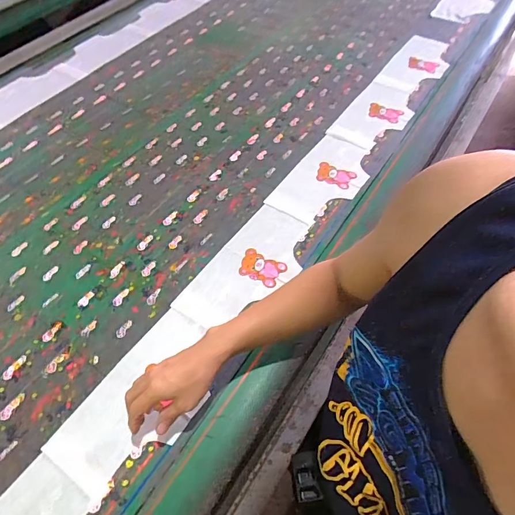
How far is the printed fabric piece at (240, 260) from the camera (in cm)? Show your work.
Edge pixels: (298, 220), (198, 324)
Physical size ≈ 27.4 cm
Size in pixels = sqrt((298 - 198)^2 + (324 - 220)^2) = 144 px
Focal length ≈ 370 px
Depth = focal length * physical size / size in pixels = 370 * 27.4 / 144 = 70.4 cm
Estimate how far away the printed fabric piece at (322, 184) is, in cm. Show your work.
Edge pixels: (357, 146), (293, 217)
Physical size ≈ 21.4 cm
Size in pixels = sqrt((357 - 293)^2 + (217 - 146)^2) = 96 px
Depth = focal length * physical size / size in pixels = 370 * 21.4 / 96 = 82.5 cm
